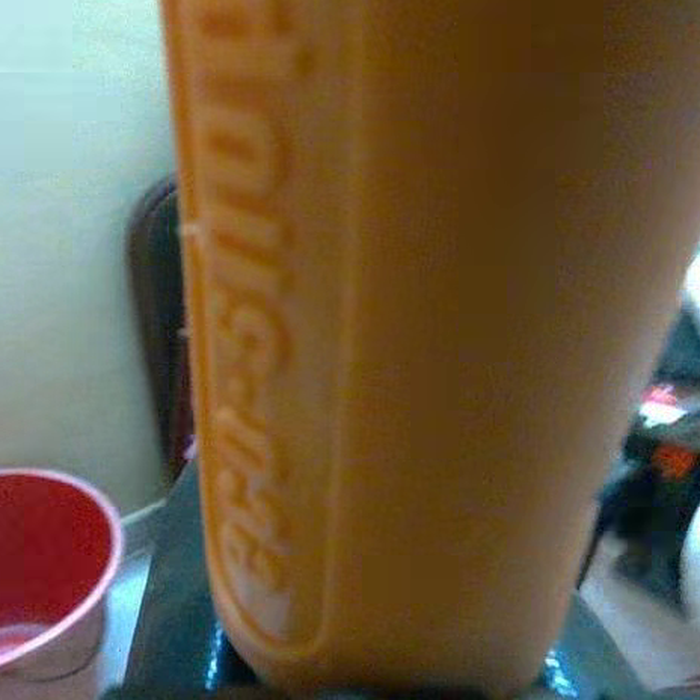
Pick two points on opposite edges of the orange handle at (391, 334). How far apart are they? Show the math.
Real size ~ 4.1 cm
Opposite edges: (190, 334), (666, 334)
Apparent size = 666 - 190 = 476 px
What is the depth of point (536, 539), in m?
0.06
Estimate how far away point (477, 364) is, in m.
0.05
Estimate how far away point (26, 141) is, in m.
0.66
